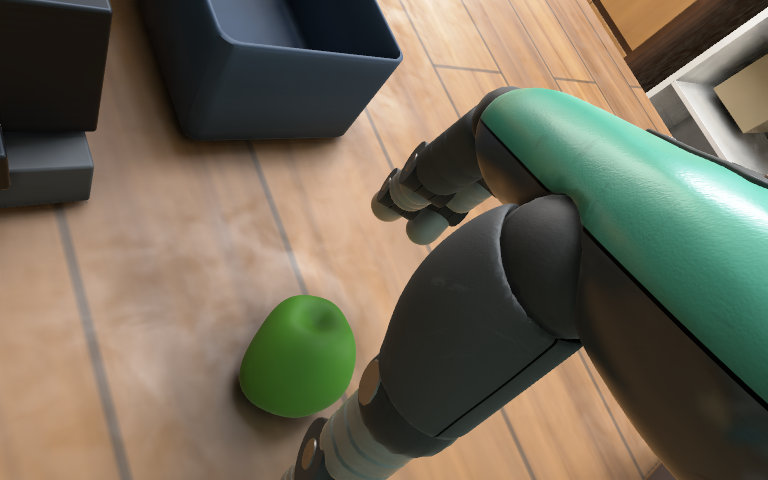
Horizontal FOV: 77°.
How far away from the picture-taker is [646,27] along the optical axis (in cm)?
211.7

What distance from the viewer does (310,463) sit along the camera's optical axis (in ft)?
0.488

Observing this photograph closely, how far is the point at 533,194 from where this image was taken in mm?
108

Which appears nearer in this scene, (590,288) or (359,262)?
(590,288)

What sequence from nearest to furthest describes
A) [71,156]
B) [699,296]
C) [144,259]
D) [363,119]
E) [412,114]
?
[699,296] → [71,156] → [144,259] → [363,119] → [412,114]

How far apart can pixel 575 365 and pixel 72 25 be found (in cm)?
42.1

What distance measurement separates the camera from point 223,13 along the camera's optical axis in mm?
377

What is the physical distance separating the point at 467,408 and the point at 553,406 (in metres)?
0.315

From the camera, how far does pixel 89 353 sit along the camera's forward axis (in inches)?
9.19

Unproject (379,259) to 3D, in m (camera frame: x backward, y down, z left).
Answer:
(-0.357, 0.014, 0.003)

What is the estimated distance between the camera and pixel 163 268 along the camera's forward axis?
270 mm

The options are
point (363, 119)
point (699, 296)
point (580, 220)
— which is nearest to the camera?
point (699, 296)

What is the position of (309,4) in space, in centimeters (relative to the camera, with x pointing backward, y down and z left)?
(-39.8, -19.5, 6.2)

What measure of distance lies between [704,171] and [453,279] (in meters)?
0.049

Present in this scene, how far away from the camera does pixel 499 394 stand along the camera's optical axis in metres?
0.107

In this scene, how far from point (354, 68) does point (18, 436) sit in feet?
0.851

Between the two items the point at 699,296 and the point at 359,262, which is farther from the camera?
the point at 359,262

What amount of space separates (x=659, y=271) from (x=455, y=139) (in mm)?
106

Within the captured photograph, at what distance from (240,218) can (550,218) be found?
0.249m

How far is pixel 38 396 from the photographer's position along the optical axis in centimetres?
21.6

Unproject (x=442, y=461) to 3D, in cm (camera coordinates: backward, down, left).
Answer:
(-31.1, 14.3, -3.8)

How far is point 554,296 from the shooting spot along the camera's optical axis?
0.091m

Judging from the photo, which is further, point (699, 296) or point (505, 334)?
point (505, 334)
